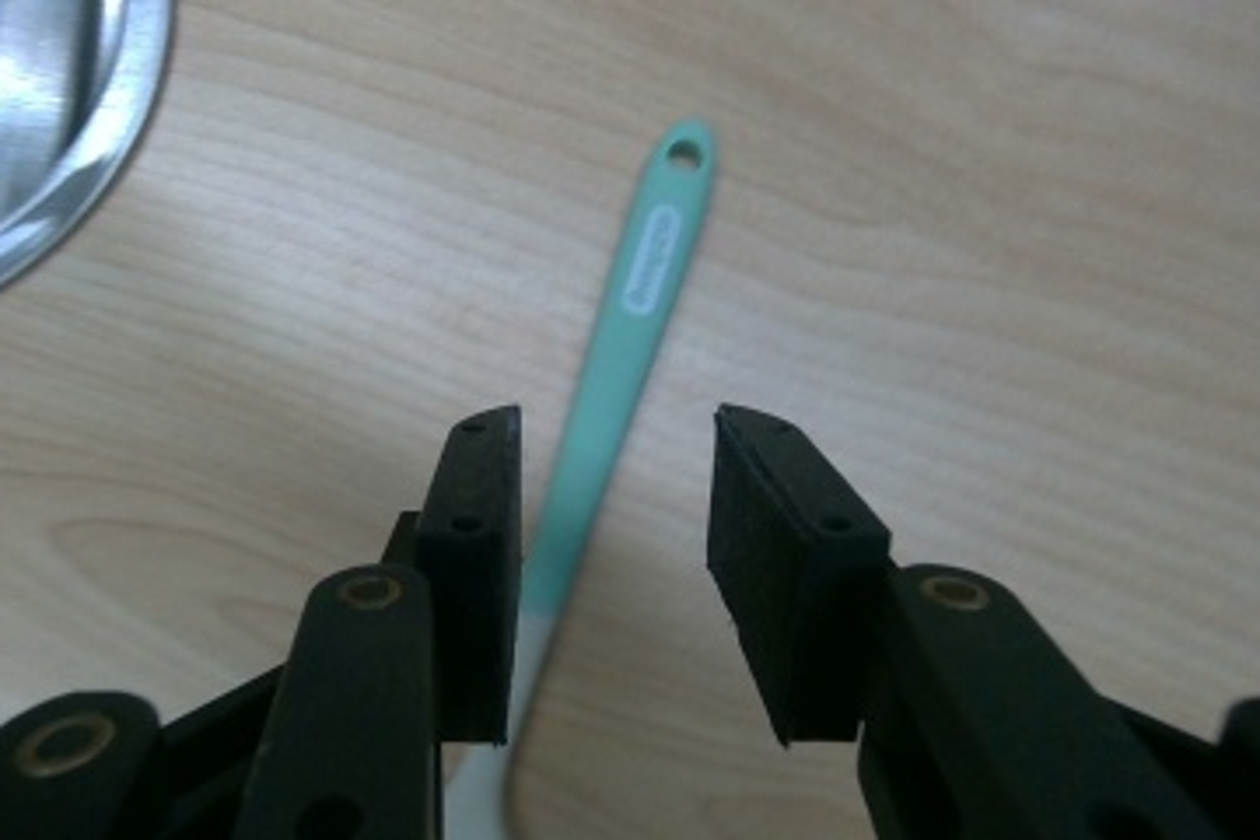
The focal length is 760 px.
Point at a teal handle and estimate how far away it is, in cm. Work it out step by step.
Location: (673, 197)
Opposite edges: (541, 612), (696, 122)
Size in the image = √((696 − 541)² + (612 − 122)²) = 514 px
True size ≈ 11.0 cm
Depth = focal length × true size ÷ size in the image = 760 × 11.0 ÷ 514 = 16.3 cm
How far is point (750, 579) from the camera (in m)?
0.090
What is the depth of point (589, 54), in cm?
17.0
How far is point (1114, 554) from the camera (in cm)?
16.2
